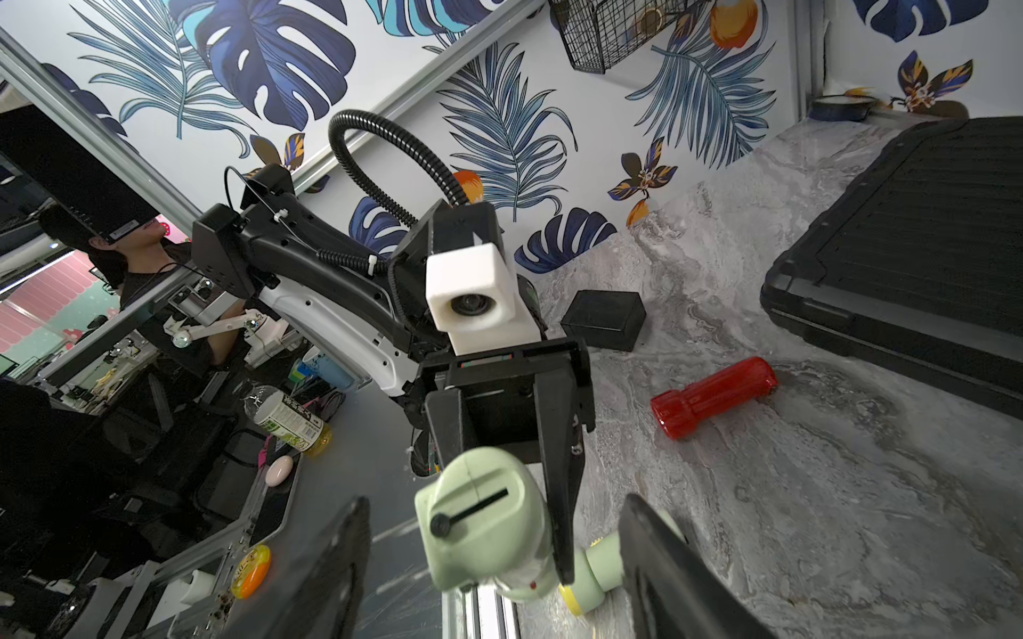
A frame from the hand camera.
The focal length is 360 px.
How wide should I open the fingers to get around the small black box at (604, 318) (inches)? 4
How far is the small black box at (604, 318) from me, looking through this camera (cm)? 52
